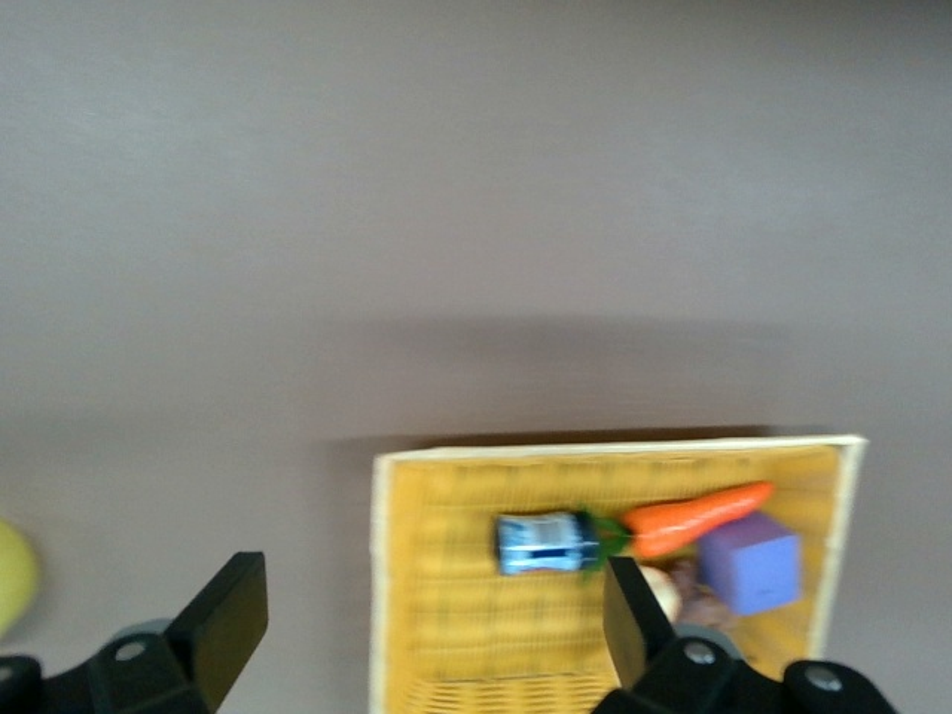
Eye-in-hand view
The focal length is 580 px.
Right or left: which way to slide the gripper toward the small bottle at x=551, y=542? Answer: My answer: right.
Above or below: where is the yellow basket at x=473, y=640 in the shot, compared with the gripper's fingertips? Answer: In the shot, the yellow basket at x=473, y=640 is below the gripper's fingertips.
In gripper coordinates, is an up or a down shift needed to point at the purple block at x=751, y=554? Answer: Move down.
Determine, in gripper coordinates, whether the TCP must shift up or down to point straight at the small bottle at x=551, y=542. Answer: It's down.
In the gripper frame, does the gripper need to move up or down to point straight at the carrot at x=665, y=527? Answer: Shift down.
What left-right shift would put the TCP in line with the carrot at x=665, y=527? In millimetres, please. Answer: It comes to 171 millimetres to the right.
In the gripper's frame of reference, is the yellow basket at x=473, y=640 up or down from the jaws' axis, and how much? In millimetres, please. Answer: It's 231 millimetres down.
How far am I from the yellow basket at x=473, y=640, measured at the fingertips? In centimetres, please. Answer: Estimated at 39.8 centimetres.
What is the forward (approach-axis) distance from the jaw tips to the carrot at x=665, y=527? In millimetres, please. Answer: 308 millimetres ahead.
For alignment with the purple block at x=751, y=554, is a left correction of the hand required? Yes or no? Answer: no
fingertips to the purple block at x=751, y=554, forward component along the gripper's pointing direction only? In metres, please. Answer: Roughly 0.292 metres.
